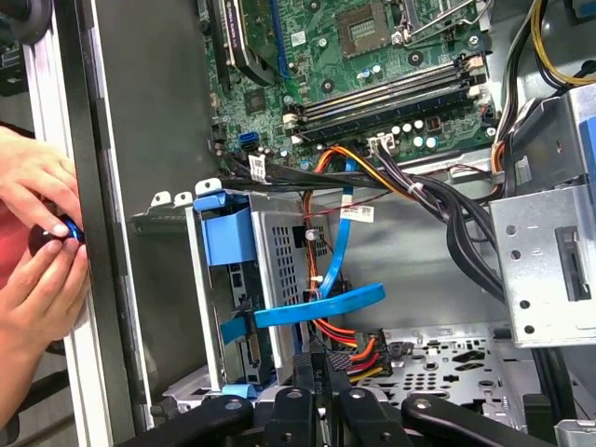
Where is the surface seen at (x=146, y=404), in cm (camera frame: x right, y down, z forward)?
(-8.7, 10.4, 21.4)

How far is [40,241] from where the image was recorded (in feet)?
1.37

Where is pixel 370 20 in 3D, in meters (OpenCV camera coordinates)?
(0.063, -0.176, 0.311)

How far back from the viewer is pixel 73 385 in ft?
1.57

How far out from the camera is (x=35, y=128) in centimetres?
50.3

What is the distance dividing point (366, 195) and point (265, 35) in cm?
16.2

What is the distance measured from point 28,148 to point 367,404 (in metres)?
0.50

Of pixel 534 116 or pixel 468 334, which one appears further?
pixel 468 334

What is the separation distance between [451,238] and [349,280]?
14.5 cm

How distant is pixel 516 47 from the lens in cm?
26.5

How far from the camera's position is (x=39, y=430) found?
55.18 inches

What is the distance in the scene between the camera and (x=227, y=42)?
0.36m

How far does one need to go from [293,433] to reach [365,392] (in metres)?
0.04

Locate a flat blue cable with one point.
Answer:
[321, 305]

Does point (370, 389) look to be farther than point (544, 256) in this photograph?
No

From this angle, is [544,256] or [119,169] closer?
[544,256]

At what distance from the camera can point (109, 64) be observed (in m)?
0.23

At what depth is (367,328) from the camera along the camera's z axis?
1.096 ft
